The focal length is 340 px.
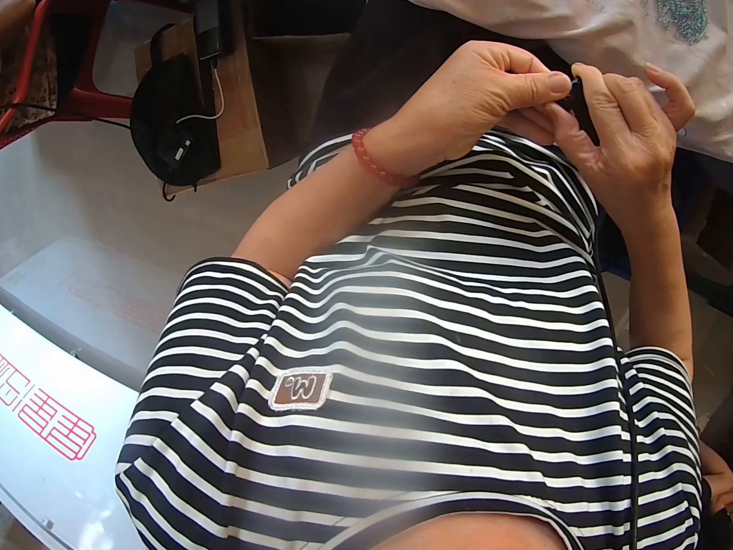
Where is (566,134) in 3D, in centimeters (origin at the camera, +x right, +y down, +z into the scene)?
(13.9, -10.0, 19.7)

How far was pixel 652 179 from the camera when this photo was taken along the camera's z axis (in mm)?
159

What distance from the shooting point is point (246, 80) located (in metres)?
0.534

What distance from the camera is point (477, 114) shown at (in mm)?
196

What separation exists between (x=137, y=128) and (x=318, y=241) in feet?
2.078

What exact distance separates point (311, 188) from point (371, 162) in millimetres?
57

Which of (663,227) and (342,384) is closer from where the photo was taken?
(342,384)

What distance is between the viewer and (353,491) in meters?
0.132

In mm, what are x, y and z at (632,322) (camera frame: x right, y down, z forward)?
(277, 48, 276)

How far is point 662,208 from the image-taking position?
18.3 cm

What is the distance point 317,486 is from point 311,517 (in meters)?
0.016

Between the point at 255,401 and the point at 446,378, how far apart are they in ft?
0.338

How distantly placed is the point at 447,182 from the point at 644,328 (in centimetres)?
23.9

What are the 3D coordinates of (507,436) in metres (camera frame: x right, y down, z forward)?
(0.075, 0.086, 0.157)

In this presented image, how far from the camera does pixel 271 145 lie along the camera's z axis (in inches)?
27.64

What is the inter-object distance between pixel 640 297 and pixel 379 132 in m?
0.272

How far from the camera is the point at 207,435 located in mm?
140

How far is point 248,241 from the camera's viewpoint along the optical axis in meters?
0.300

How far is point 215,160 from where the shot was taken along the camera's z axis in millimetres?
605
